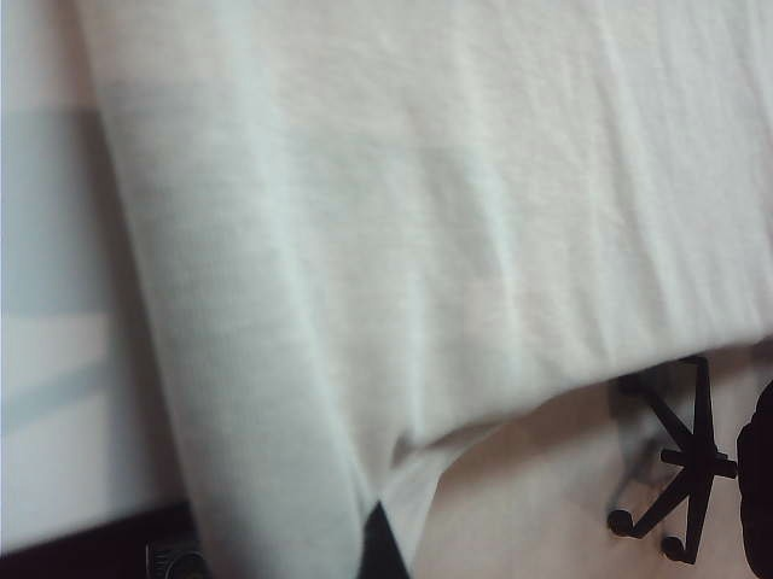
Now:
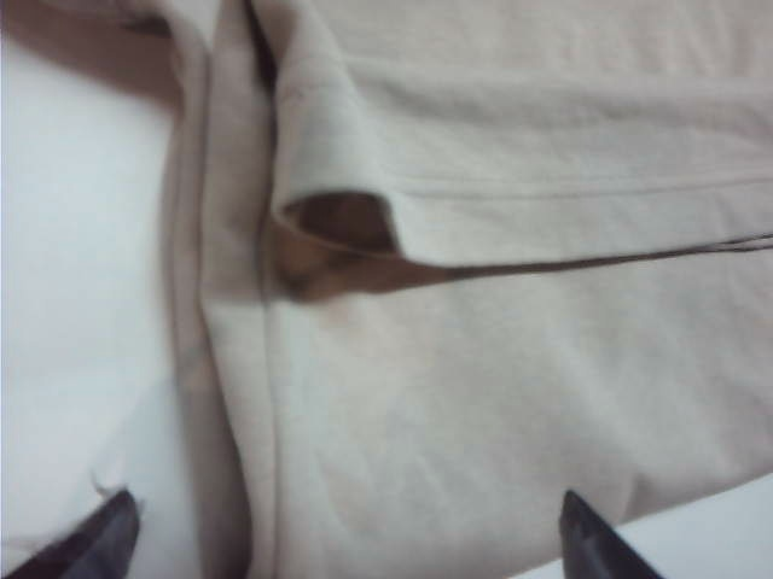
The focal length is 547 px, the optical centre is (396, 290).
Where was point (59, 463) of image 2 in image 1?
out of view
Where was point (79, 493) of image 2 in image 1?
out of view
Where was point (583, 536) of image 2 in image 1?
on the gripper
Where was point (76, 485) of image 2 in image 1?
out of view
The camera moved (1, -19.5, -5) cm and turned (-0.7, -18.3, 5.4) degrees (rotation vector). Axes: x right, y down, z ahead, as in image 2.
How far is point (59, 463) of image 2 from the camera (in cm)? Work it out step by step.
In image 1: out of view, so can't triangulate
Depth by eye ~ 12.0 cm
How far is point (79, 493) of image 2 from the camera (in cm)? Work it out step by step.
In image 1: out of view, so can't triangulate
Depth by eye ~ 12.1 cm
